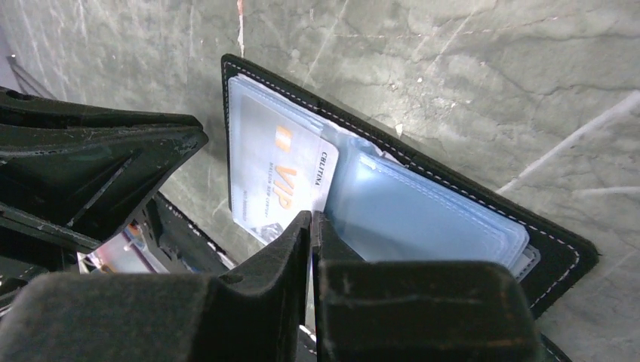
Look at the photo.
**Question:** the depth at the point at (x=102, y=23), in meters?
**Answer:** The camera is 0.233 meters from the point at (x=102, y=23).

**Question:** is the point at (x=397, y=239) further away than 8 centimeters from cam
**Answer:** yes

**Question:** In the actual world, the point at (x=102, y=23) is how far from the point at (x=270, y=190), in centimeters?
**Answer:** My estimate is 18.9 centimeters.

